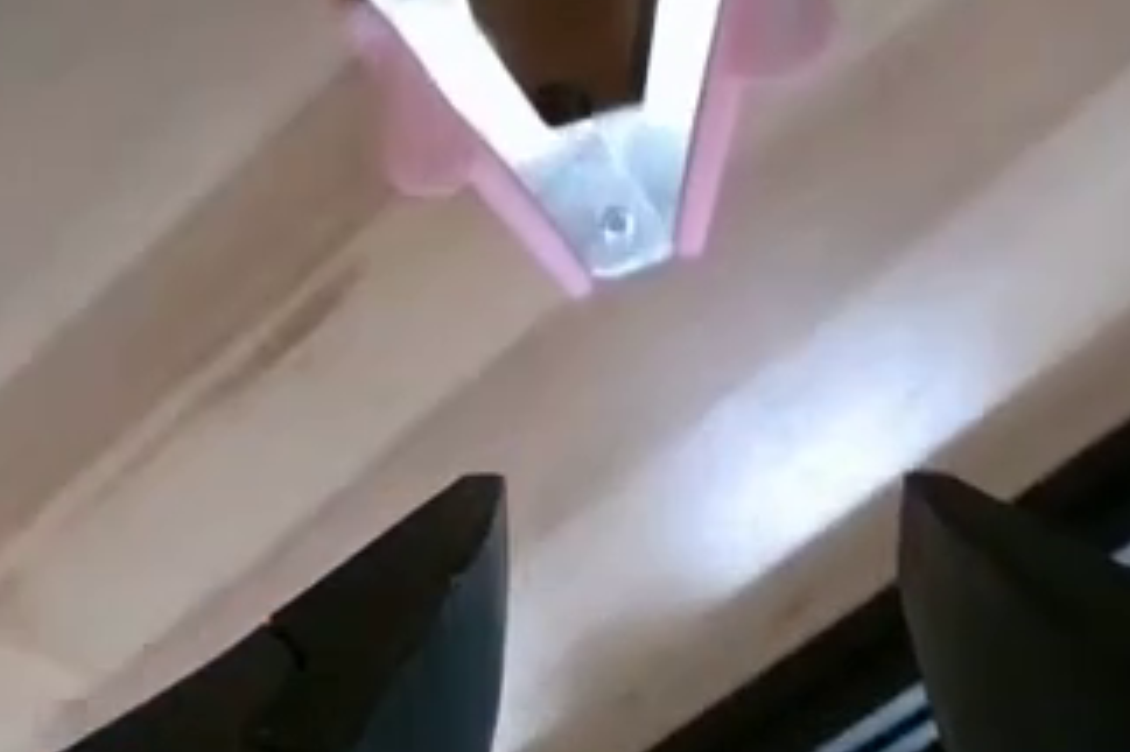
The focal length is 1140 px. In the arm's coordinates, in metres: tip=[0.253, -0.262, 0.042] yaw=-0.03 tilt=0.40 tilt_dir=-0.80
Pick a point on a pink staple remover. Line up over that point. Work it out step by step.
Pink staple remover: pixel (603, 183)
Going straight down, the gripper lands at: (599, 288)
Gap right in the picture ≈ -0.001 m
Gap up in the picture ≈ 0.017 m
Picture right, in the arm's axes = (cos(yaw), sin(yaw)) = (cos(-0.03), sin(-0.03)) = (1.000, -0.030)
Picture up, in the arm's axes = (-sin(yaw), cos(yaw)) = (0.030, 1.000)
Move = gap right × picture right + gap up × picture up = -0.001 × (1.000, -0.030) + 0.017 × (0.030, 1.000) = (0.000, 0.017) m
Target = tip + move = (0.253, -0.262) + (0.000, 0.017) = (0.253, -0.245) m
Distance to move = √(0.000² + 0.017²) = 0.017 m
Lined up before moving (within 0.02 m)? 0.017 < 0.02, so yes
